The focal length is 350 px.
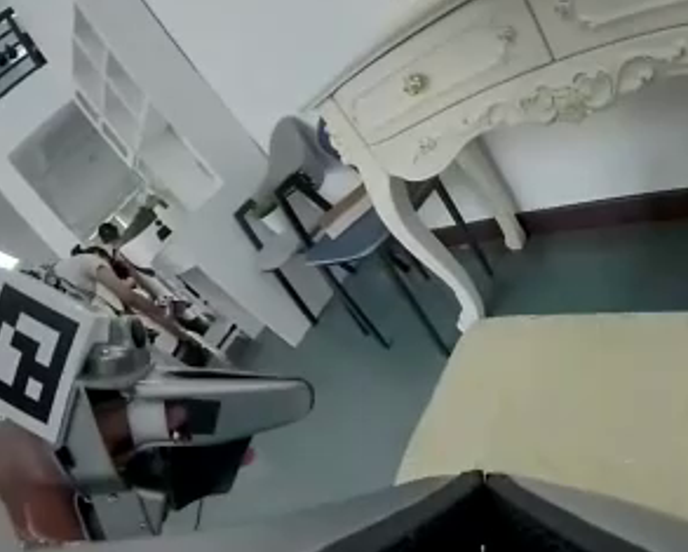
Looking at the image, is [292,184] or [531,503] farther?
[292,184]

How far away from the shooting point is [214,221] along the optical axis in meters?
1.635

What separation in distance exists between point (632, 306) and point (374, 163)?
27.20 inches

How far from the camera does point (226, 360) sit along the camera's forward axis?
2.241 m

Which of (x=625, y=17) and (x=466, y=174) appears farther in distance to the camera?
(x=466, y=174)

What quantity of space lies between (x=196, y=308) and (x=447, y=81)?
2048 mm

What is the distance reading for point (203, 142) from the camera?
1.621 metres

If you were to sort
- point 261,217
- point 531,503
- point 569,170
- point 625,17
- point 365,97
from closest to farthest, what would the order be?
point 531,503 < point 625,17 < point 365,97 < point 569,170 < point 261,217

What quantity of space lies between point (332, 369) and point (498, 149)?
101.8 centimetres

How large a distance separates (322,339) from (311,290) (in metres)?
0.293

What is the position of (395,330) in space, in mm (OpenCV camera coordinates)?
(184, 199, 1309)

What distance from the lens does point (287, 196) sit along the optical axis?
129.4cm

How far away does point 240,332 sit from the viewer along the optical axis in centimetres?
228.3

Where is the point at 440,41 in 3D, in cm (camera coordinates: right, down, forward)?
(11.2, -33.5, 44.9)

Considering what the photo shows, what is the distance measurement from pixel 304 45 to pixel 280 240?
729 mm

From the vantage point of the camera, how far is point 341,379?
1.342m

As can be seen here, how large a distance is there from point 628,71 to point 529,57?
132 millimetres

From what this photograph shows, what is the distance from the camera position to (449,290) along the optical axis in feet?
4.044

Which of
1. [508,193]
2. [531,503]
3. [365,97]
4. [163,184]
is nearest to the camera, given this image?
[531,503]

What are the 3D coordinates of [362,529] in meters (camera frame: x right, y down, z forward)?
(0.000, 0.056, 0.071)

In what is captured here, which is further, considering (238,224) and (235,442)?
(238,224)

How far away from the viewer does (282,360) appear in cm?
178.3

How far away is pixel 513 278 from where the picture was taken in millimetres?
1036
